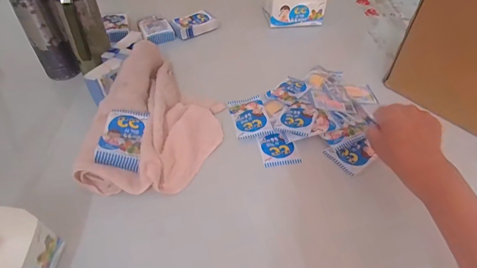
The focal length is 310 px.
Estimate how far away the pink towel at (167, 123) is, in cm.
53.0
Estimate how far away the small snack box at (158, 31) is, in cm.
74.7
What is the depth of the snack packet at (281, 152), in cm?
52.2
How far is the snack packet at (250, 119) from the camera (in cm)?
56.4
